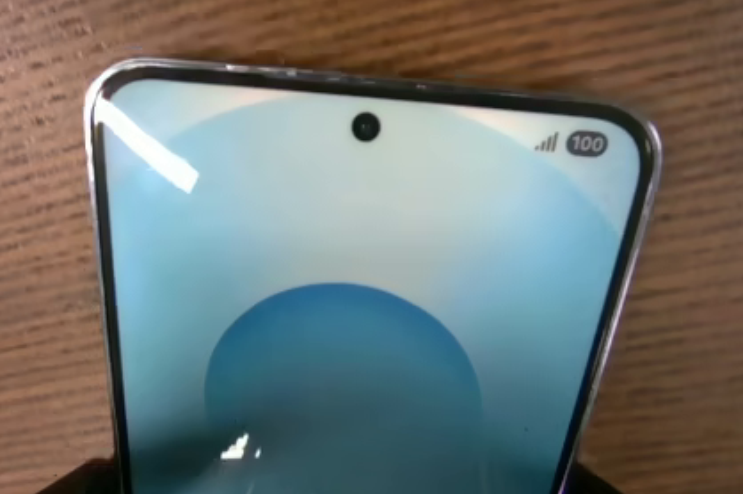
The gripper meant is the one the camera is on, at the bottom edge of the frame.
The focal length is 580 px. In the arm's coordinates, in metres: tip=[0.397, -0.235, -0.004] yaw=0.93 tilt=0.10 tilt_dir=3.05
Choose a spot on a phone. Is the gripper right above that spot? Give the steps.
Phone: pixel (359, 320)
Spot straight below the gripper: (336, 490)
Offset right in the image: about 0.003 m
Offset up in the image: about 0.032 m
Image right, in the arm's axes = (cos(yaw), sin(yaw)) = (cos(0.93), sin(0.93)) = (0.598, 0.802)
Image up, in the arm's axes = (-sin(yaw), cos(yaw)) = (-0.802, 0.598)
Move = offset right * image right + offset up * image up = 0.003 * (0.598, 0.802) + 0.032 * (-0.802, 0.598) = (-0.024, 0.022) m
Target = tip + move = (0.397, -0.235) + (-0.024, 0.022) = (0.373, -0.213) m
Length of the move = sqrt((-0.024)^2 + 0.022^2) = 0.033 m
Lined up (within 0.02 m)? 0.033 >= 0.02, so no
